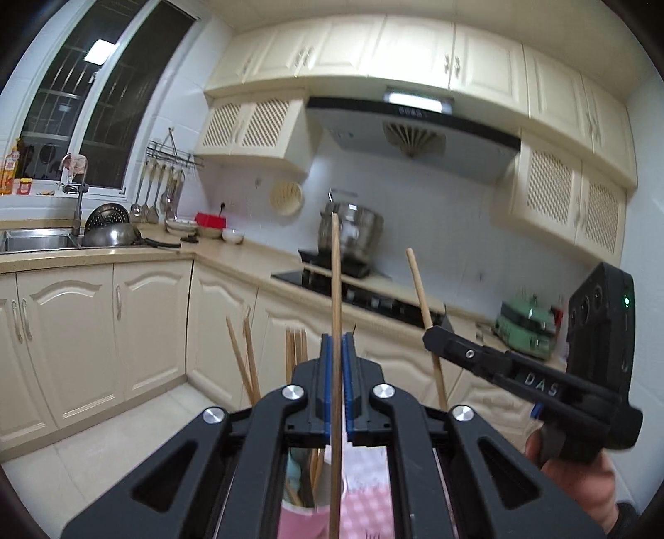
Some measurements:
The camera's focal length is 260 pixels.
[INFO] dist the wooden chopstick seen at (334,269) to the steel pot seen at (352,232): 90.6 centimeters.
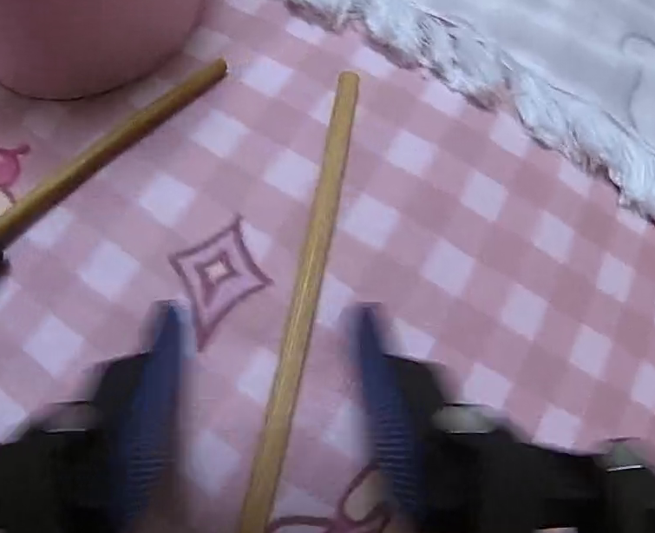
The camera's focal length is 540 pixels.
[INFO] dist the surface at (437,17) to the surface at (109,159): 11.1 centimeters.
